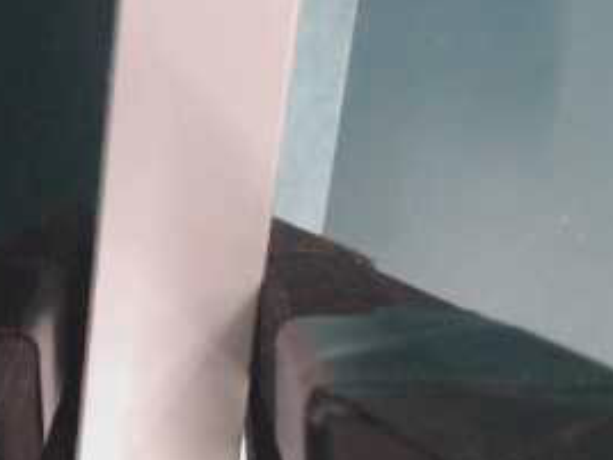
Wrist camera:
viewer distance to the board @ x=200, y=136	0.120 meters
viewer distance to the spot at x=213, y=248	0.124 meters
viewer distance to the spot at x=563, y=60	0.172 meters
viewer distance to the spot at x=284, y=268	0.129 meters
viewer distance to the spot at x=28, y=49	0.161 meters
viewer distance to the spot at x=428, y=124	0.173 meters
